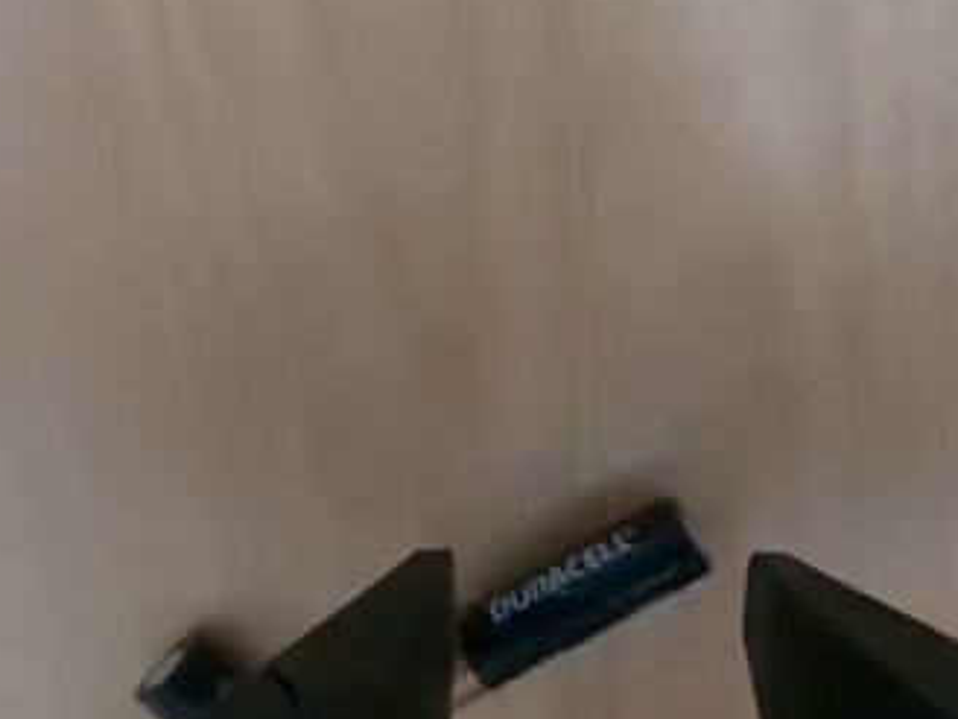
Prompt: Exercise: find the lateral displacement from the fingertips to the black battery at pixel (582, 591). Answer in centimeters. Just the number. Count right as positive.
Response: -0.3

